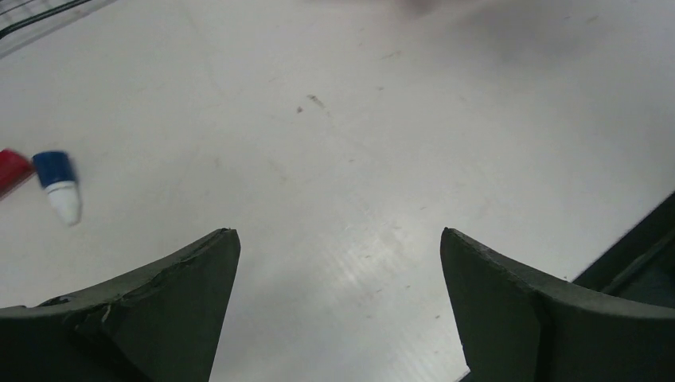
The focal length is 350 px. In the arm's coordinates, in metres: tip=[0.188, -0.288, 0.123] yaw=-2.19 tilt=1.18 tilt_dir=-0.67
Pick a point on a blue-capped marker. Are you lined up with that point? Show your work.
Blue-capped marker: at (55, 171)
Spot straight below the gripper: (322, 264)
Gap right in the picture ≈ -0.187 m
Gap up in the picture ≈ 0.057 m
Picture right, in the arm's axes = (cos(yaw), sin(yaw)) = (cos(-2.19), sin(-2.19)) = (-0.580, -0.814)
Picture up, in the arm's axes = (-sin(yaw), cos(yaw)) = (0.814, -0.580)
Move = gap right * picture right + gap up * picture up = -0.187 * (-0.580, -0.814) + 0.057 * (0.814, -0.580) = (0.155, 0.119) m
Goal = tip + move = (0.188, -0.288) + (0.155, 0.119) = (0.343, -0.169) m
Length of the move = sqrt(0.155^2 + 0.119^2) = 0.195 m
Lined up (within 0.02 m)? 0.195 >= 0.02, so no
